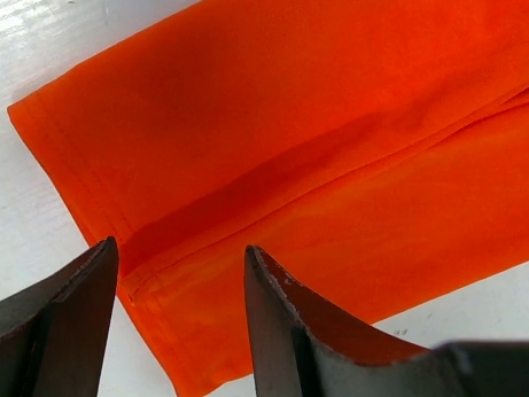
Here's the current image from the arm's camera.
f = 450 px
> How far away from the viewer does the orange t-shirt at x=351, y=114 sit? [inches]
~8.7in
> How should I move, left or right, to get my gripper in line with the orange t-shirt?
right
